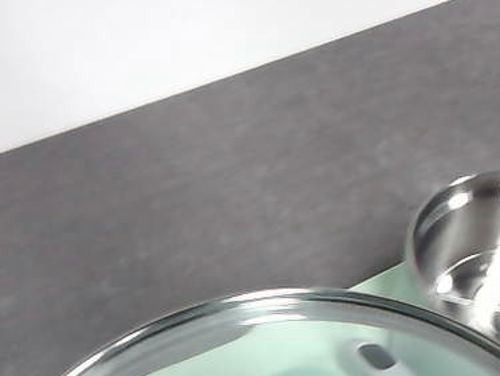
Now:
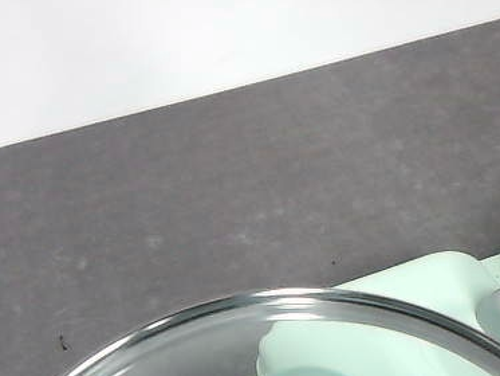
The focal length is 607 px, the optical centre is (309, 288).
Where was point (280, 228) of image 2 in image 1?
[144, 274]
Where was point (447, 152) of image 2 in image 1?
[310, 175]
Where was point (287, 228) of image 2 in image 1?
[152, 273]
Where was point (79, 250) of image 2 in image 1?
out of view
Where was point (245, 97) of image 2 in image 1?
[99, 133]
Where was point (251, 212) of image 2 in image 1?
[112, 259]
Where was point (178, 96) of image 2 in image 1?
[24, 138]
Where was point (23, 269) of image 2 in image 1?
out of view
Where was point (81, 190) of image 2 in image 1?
out of view
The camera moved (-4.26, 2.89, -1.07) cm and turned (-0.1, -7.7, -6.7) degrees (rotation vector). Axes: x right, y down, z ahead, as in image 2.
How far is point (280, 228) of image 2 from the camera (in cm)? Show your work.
Match in image 1: (144, 274)
Lens distortion: small
Corrected for the turn = (144, 274) rotated by (0.1, 7.7, 6.7) degrees = (232, 259)
Shift in x = 232 - 280 = -48 px
Pixels from centre = 232 - 309 = -77 px
Depth = (focal length * move right - pixels from centre * move ahead) / shift = (607 * (-4.26) - (-77) * (-1.07)) / (-48) = (-2585.82 - 82.39) / (-48) = -2668.21 / (-48) = 55.6 cm
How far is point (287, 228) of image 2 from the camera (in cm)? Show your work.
Match in image 1: (152, 273)
Lens distortion: small
Corrected for the turn = (152, 273) rotated by (0.1, 7.7, 6.7) degrees = (239, 259)
Shift in x = 239 - 287 = -48 px
Pixels from centre = 239 - 309 = -70 px
Depth = (focal length * move right - pixels from centre * move ahead) / shift = (607 * (-4.26) - (-70) * (-1.07)) / (-48) = (-2585.82 - 74.9) / (-48) = -2660.72 / (-48) = 55.4 cm
